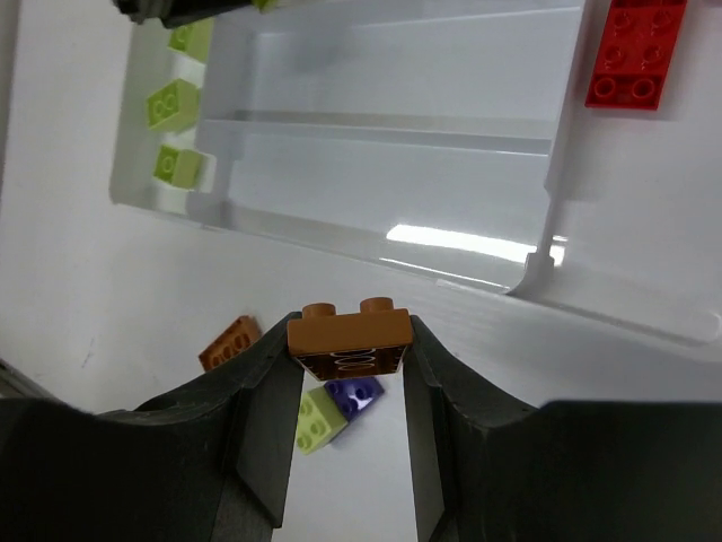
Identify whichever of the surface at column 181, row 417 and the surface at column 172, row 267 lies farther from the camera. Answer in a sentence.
The more distant is the surface at column 172, row 267.

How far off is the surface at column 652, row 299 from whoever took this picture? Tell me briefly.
21.6cm or so.

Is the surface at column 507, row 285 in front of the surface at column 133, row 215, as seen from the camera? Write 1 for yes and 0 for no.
1

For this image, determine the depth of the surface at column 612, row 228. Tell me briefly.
22.6cm from the camera.

